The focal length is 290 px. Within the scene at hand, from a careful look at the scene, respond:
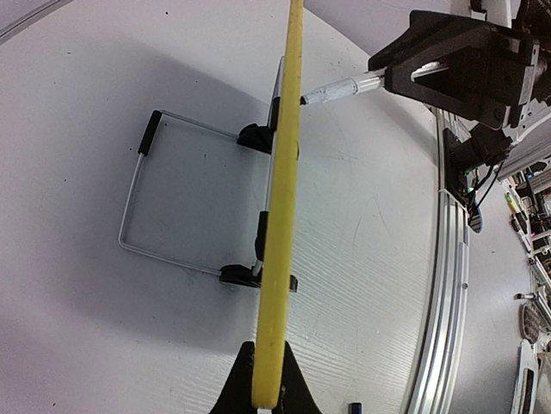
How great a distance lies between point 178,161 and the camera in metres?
0.294

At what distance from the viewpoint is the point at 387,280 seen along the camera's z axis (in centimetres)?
35.5

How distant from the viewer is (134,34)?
335 mm

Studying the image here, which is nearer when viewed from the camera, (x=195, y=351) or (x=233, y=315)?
(x=195, y=351)

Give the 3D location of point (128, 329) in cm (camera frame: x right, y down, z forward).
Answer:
(-11.7, 10.7, 21.2)

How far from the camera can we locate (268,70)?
1.364ft

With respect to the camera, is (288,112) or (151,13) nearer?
(288,112)

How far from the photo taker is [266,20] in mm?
479

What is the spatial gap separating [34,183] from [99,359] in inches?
6.73

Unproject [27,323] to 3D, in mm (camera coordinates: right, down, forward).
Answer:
(-201, 101, 172)

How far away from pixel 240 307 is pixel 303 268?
0.083m

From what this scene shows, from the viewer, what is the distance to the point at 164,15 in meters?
0.375

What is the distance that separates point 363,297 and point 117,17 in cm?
51.2

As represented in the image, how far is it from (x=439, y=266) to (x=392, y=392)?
213 millimetres

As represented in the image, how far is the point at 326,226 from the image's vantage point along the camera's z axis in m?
0.344

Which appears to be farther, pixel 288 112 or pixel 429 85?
pixel 429 85

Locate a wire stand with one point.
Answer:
[146,207]

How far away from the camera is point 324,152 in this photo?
1.289ft
